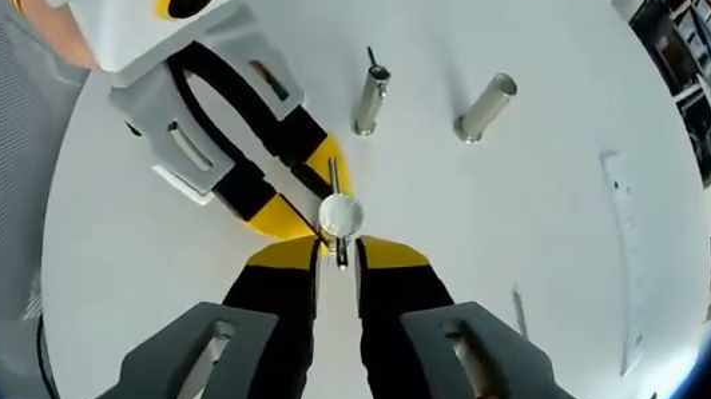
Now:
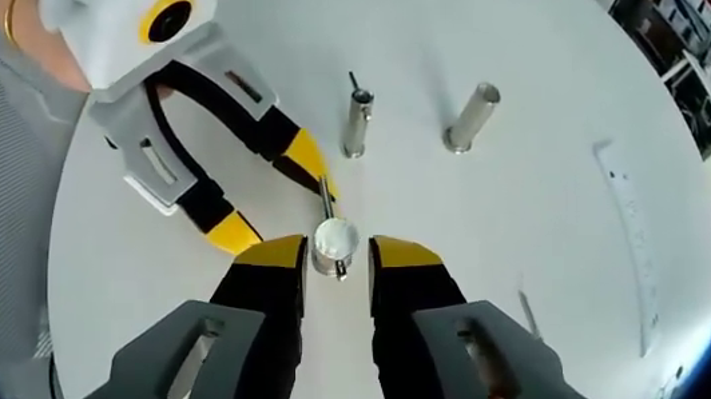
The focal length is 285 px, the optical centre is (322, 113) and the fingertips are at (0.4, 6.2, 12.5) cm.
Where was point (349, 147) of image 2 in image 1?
[360, 124]
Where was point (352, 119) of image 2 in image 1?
[366, 95]
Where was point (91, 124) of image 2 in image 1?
[109, 108]
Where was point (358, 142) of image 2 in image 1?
[370, 119]
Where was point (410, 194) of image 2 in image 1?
[417, 179]
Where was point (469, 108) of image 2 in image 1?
[484, 98]
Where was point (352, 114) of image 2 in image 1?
[366, 89]
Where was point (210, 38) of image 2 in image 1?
[239, 18]
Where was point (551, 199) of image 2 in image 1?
[553, 202]
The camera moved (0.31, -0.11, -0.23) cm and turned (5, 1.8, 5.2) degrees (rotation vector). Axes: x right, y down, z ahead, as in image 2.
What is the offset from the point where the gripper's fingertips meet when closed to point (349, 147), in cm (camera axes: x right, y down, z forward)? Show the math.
In image 1: (360, 124)
Lens distortion: small
Without the rotation = (360, 124) rotated by (-5, -1.8, -5.2) degrees = (353, 146)
Parallax in x = 353 − 349 = 4 px, too small to triangulate
Depth ≈ 20.4 cm
Right of the camera = (x − centre x) × depth ÷ focal length = (349 − 322) × 20.4 ÷ 285 = 1.9 cm
Down from the camera = (y − centre y) × depth ÷ focal length = (147 − 113) × 20.4 ÷ 285 = 2.4 cm
From the fingertips = (right, down, depth) − fingertips = (1.9, 2.4, 20.4) − (0.4, 6.2, 12.5) = (1.5, -3.8, 7.9) cm
Between the fingers? no
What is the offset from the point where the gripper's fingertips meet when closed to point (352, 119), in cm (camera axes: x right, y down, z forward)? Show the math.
In image 1: (366, 95)
Lens distortion: small
Without the rotation = (366, 95) rotated by (-5, -1.8, -5.2) degrees = (356, 116)
Parallax in x = 356 − 352 = 4 px, too small to triangulate
Depth ≈ 17.9 cm
Right of the camera = (x − centre x) × depth ÷ focal length = (352 − 322) × 17.9 ÷ 285 = 1.9 cm
Down from the camera = (y − centre y) × depth ÷ focal length = (119 − 113) × 17.9 ÷ 285 = 0.4 cm
From the fingertips = (right, down, depth) − fingertips = (1.9, 0.4, 17.9) − (0.4, 6.2, 12.5) = (1.5, -5.8, 5.4) cm
Between the fingers? no
